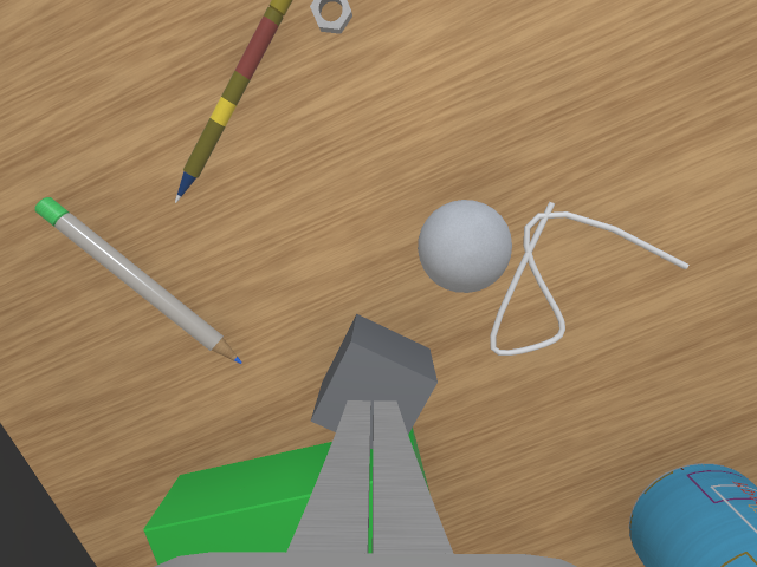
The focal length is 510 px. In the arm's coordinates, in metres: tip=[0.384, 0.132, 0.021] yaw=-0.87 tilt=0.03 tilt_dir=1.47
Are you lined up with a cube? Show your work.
Cube: at (375, 375)
Going straight down, the gripper lands at: (378, 318)
Gap right in the picture ≈ 0.000 m
Gap up in the picture ≈ -0.013 m
Picture right, in the arm's axes = (cos(yaw), sin(yaw)) = (cos(-0.87), sin(-0.87)) = (0.645, -0.764)
Picture up, in the arm's axes = (-sin(yaw), cos(yaw)) = (0.764, 0.645)
Move = gap right × picture right + gap up × picture up = 0.000 × (0.645, -0.764) + (-0.013) × (0.764, 0.645) = (-0.010, -0.008) m
Goal = tip + move = (0.384, 0.132) + (-0.010, -0.008) = (0.374, 0.124) m
Length of the move = √((-0.010)² + (-0.008)²) = 0.013 m
Lined up (within 0.02 m)? 0.013 < 0.02, so yes
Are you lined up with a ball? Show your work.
Ball: at (465, 246)
Going straight down, the gripper lands at: (378, 318)
Gap right in the picture ≈ 0.037 m
Gap up in the picture ≈ 0.046 m
Picture right, in the arm's axes = (cos(yaw), sin(yaw)) = (cos(-0.87), sin(-0.87)) = (0.645, -0.764)
Picture up, in the arm's axes = (-sin(yaw), cos(yaw)) = (0.764, 0.645)
Move = gap right × picture right + gap up × picture up = 0.037 × (0.645, -0.764) + 0.046 × (0.764, 0.645) = (0.059, 0.001) m
Goal = tip + move = (0.384, 0.132) + (0.059, 0.001) = (0.443, 0.133) m
Length of the move = √(0.059² + 0.001²) = 0.059 m
Lined up (within 0.02 m)? 0.059 ≥ 0.02, so no
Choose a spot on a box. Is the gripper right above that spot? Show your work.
Box: at (243, 504)
Going straight down, the gripper lands at: (378, 318)
Gap right in the picture ≈ -0.062 m
Gap up in the picture ≈ -0.081 m
Picture right, in the arm's axes = (cos(yaw), sin(yaw)) = (cos(-0.87), sin(-0.87)) = (0.645, -0.764)
Picture up, in the arm's axes = (-sin(yaw), cos(yaw)) = (0.764, 0.645)
Move = gap right × picture right + gap up × picture up = -0.062 × (0.645, -0.764) + (-0.081) × (0.764, 0.645) = (-0.102, -0.005) m
Goal = tip + move = (0.384, 0.132) + (-0.102, -0.005) = (0.282, 0.127) m
Length of the move = √((-0.102)² + (-0.005)²) = 0.102 m
Lined up (within 0.02 m)? 0.102 ≥ 0.02, so no
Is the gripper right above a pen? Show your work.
Pen: at (134, 277)
Going straight down, the gripper lands at: (378, 318)
Gap right in the picture ≈ -0.122 m
Gap up in the picture ≈ 0.022 m
Picture right, in the arm's axes = (cos(yaw), sin(yaw)) = (cos(-0.87), sin(-0.87)) = (0.645, -0.764)
Picture up, in the arm's axes = (-sin(yaw), cos(yaw)) = (0.764, 0.645)
Move = gap right × picture right + gap up × picture up = -0.122 × (0.645, -0.764) + 0.022 × (0.764, 0.645) = (-0.062, 0.107) m
Goal = tip + move = (0.384, 0.132) + (-0.062, 0.107) = (0.322, 0.239) m
Length of the move = √((-0.062)² + 0.107²) = 0.124 m
Lined up (within 0.02 m)? 0.124 ≥ 0.02, so no
